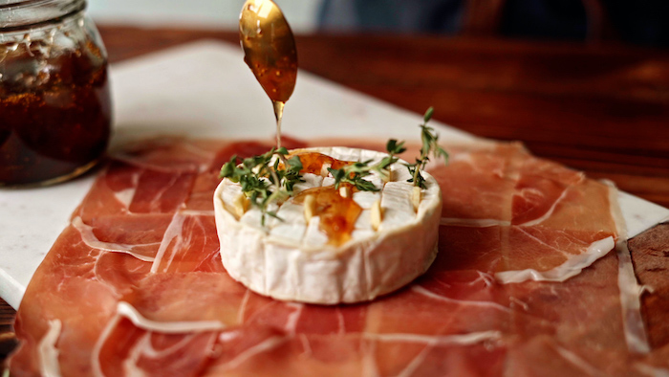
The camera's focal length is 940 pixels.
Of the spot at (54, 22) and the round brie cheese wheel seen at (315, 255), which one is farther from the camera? The spot at (54, 22) is the farther one.
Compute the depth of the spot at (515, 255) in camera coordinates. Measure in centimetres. It's roughly 51.5 cm from the lens.
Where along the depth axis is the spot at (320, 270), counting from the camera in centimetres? 46.2 cm or so.
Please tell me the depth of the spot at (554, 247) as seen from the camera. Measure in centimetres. Somewhere near 52.3 cm.
